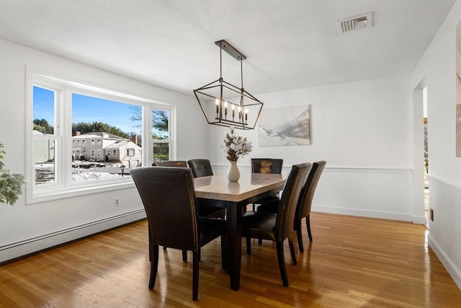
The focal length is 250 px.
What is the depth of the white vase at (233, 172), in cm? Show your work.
Edges: (233, 160), (233, 182)
True span ≈ 23.9 cm
Span in pixels = 182 - 160 = 22 px
Distance = focal length · true span / span in pixels = 250 · 23.9 / 22 = 271.6 cm
